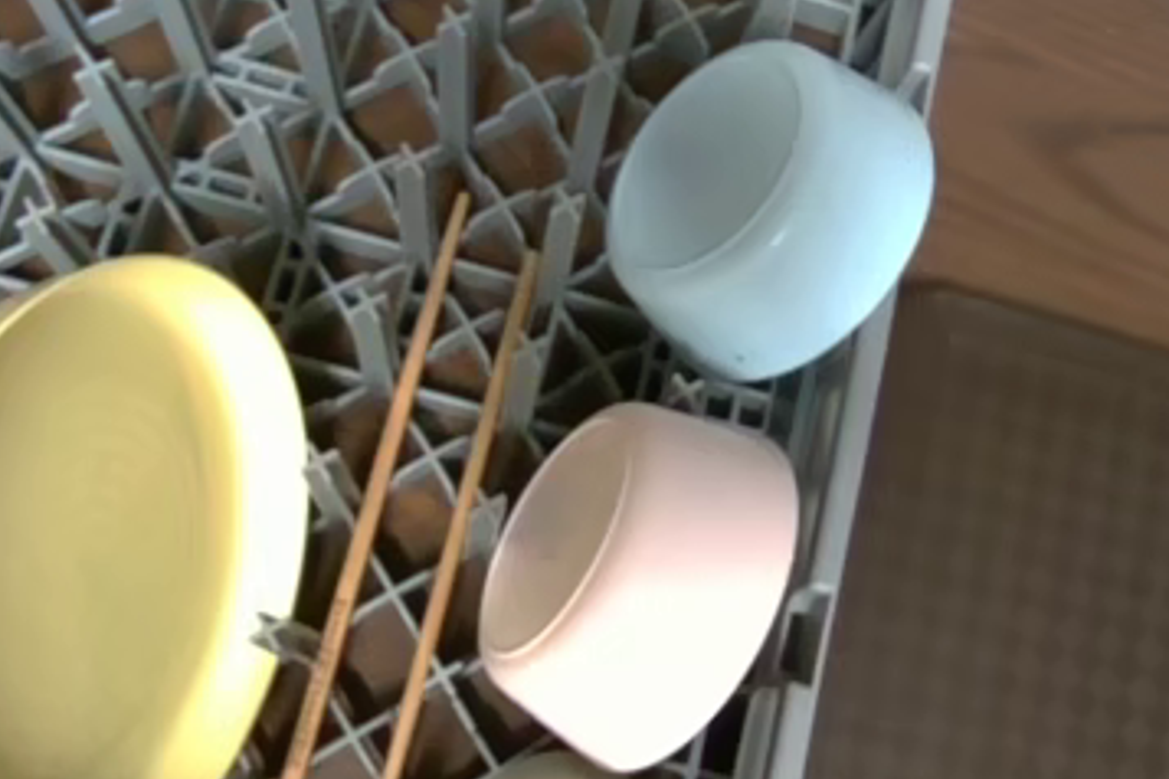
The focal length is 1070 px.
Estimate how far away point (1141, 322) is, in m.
0.47
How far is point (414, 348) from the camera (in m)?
0.41
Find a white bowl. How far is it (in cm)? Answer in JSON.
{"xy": [774, 171], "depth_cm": 32.9}
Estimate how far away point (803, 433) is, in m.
0.38
